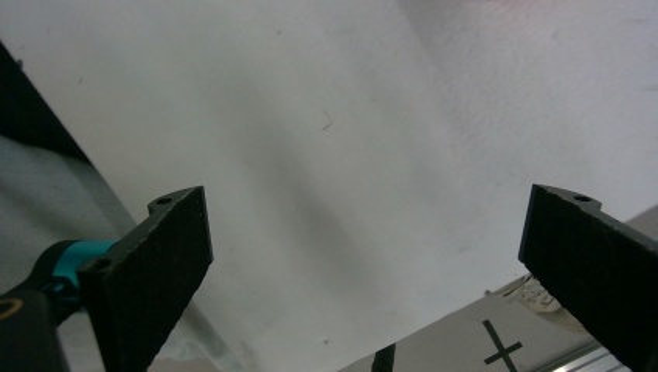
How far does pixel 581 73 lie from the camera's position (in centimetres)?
13.8

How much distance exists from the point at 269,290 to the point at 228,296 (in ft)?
0.06

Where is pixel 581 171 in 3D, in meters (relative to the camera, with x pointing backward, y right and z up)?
(-0.143, 0.108, 0.006)

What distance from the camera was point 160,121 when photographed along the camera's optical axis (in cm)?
14.3

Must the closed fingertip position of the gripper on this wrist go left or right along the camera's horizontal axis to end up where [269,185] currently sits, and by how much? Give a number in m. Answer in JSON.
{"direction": "left", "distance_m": 0.034}

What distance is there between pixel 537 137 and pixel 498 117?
0.02 m

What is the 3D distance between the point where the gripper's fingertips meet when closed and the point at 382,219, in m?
0.04

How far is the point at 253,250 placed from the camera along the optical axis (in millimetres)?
151

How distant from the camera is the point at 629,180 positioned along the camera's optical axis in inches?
5.66

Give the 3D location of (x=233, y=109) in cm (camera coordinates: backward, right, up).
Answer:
(-14.2, -4.0, 3.2)

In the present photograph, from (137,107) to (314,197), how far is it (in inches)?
3.33

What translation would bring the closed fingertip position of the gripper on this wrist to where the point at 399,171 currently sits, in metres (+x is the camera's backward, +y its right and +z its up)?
(-0.032, 0.022, 0.013)

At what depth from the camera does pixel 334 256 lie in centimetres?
15.1

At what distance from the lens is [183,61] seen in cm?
14.0

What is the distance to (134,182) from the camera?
0.484 ft

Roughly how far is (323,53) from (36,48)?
0.393 feet

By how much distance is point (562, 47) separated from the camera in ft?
0.45

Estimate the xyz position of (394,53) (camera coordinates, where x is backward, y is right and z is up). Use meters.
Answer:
(-0.138, 0.027, 0.054)

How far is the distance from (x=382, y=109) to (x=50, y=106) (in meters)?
0.14

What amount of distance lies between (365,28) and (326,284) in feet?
0.36

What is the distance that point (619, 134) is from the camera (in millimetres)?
141

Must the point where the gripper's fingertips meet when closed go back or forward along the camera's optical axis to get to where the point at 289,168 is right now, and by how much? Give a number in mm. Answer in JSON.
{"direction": "forward", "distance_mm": 33}
